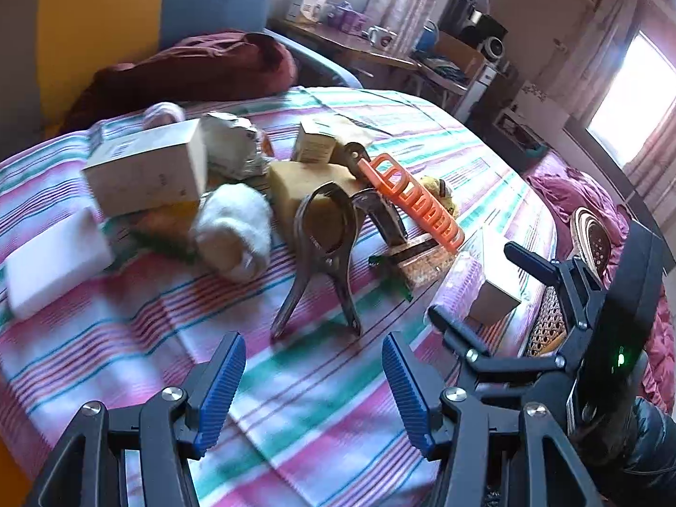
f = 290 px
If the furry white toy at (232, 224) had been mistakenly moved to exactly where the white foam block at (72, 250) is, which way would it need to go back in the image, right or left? right
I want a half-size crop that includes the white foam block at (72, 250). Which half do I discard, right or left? right
